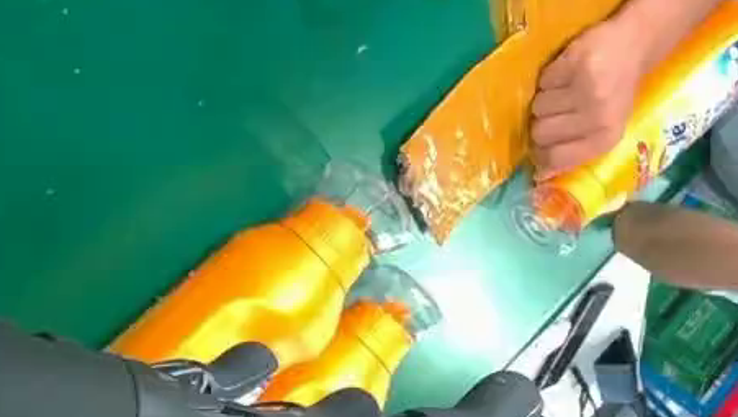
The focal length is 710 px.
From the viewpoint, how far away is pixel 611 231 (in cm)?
84.0

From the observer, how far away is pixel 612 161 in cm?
56.7

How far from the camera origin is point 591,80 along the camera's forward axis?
502 millimetres

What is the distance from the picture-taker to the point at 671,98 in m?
0.59
